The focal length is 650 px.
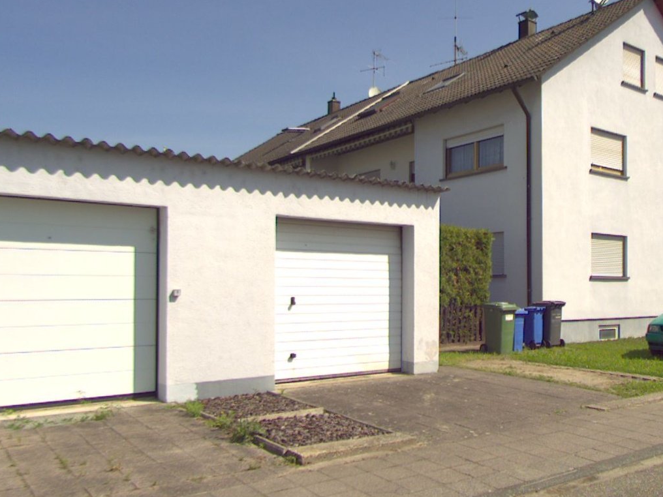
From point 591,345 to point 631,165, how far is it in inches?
258

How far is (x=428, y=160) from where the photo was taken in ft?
64.5

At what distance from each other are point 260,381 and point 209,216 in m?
2.15

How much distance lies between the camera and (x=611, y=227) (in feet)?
56.5

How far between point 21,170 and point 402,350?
5698 mm

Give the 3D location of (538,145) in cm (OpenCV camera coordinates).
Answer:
(525, -252, 1596)

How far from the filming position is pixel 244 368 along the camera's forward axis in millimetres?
8546

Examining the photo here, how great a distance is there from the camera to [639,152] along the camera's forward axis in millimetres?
18097

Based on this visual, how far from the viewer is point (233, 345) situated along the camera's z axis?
8471 mm

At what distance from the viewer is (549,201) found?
15910 mm

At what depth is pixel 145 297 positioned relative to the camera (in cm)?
826

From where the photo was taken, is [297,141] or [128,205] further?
[297,141]

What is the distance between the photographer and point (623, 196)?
17.6 metres

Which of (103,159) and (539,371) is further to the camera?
(539,371)

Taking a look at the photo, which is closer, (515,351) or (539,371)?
(539,371)

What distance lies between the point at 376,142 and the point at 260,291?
1644 cm

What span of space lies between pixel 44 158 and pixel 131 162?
0.89m

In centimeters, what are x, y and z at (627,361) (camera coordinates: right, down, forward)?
(534, 196, 1105)

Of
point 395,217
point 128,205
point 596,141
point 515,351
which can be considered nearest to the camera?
point 128,205

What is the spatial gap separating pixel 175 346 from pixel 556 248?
11.0 m

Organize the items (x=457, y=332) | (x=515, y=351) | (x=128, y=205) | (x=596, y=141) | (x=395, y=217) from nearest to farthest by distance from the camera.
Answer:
(x=128, y=205)
(x=395, y=217)
(x=515, y=351)
(x=457, y=332)
(x=596, y=141)

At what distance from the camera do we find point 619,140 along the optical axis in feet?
58.3

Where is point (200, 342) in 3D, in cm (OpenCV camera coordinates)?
(-159, 111, 826)
